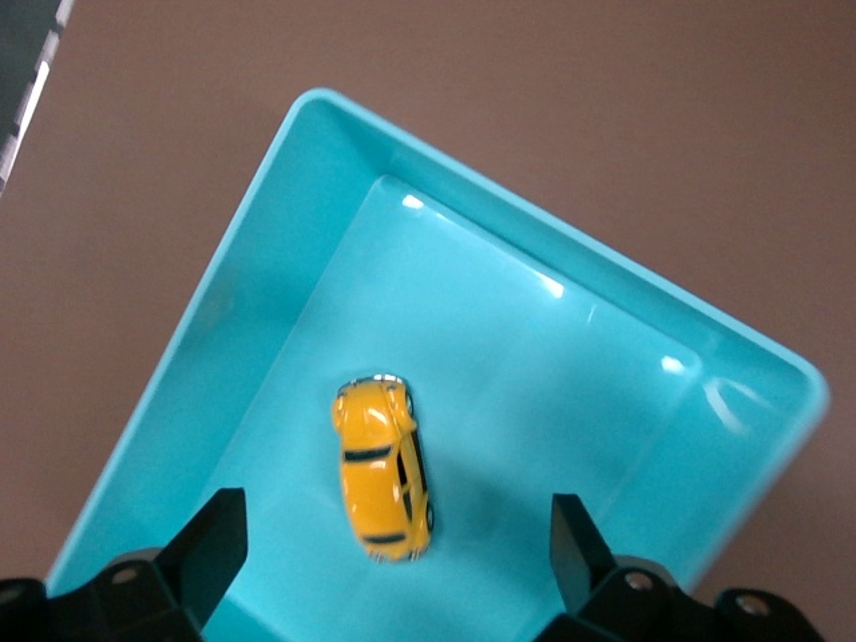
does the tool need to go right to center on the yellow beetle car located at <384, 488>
No
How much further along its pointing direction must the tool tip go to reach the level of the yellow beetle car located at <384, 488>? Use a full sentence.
To be level with the yellow beetle car located at <384, 488>, the gripper must still advance 4.8 in.
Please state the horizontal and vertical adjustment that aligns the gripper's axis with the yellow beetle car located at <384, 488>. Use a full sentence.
The sideways and vertical offset from the gripper's axis to the yellow beetle car located at <384, 488> is 0.7 in to the left and 1.5 in down.
